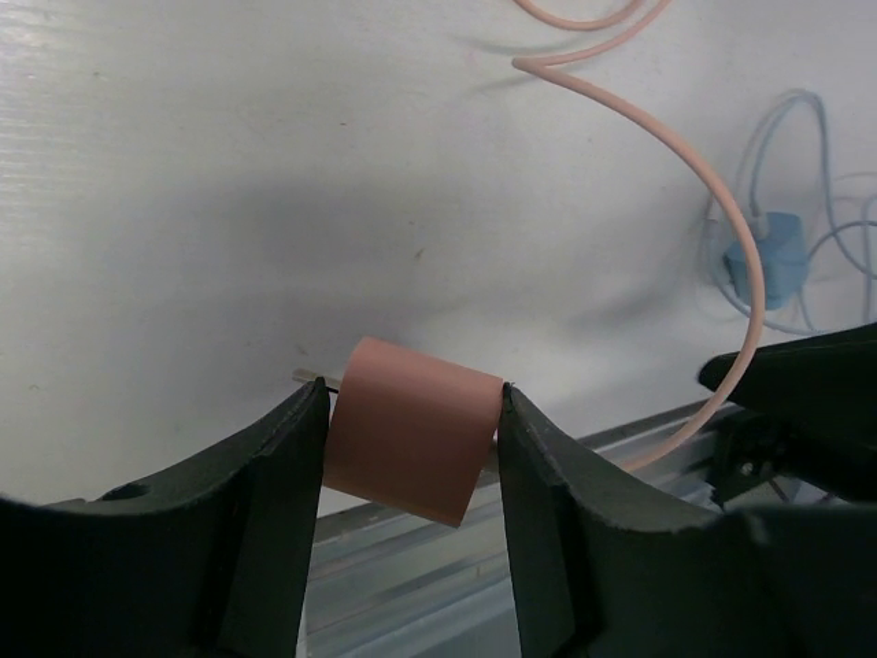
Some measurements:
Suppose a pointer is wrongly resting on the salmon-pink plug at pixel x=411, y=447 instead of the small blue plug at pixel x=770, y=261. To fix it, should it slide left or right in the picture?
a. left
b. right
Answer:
b
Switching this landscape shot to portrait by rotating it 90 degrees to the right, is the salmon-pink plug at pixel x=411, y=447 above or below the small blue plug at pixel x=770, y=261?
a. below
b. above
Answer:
b
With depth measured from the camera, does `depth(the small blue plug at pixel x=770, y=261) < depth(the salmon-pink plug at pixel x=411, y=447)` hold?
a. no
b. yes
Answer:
a
